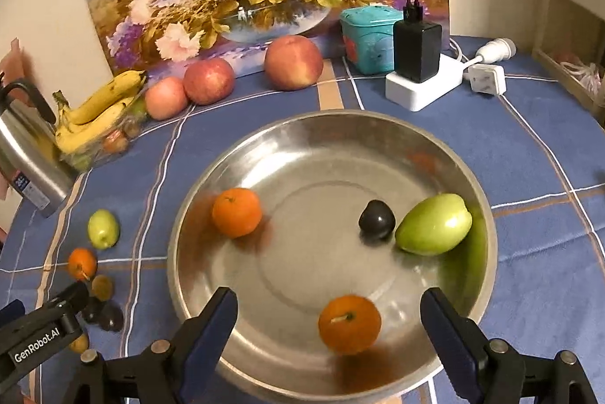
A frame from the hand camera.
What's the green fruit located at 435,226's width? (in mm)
approximately 36 mm
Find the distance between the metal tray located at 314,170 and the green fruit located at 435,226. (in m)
approximately 0.122 m
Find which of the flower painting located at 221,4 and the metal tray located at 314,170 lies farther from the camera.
the flower painting
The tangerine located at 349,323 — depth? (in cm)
approximately 14.1 cm
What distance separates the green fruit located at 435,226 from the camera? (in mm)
approximately 162 mm
